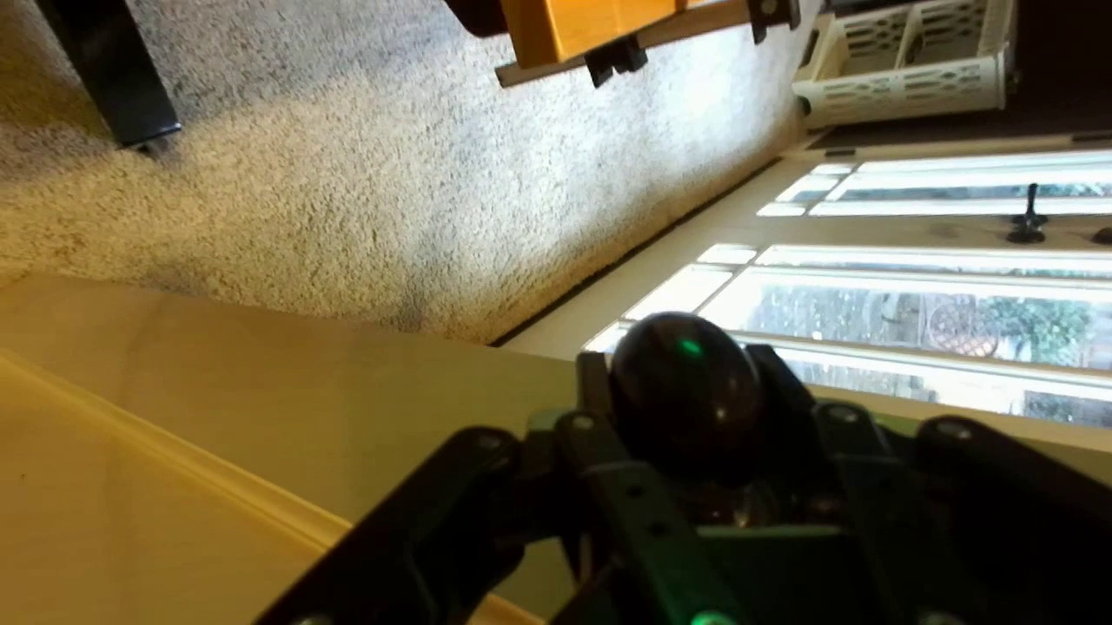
Operator: How wide does the hand have to open to take the dark round knob near (685, 383) in centimetres?
Robot: 3.3 centimetres
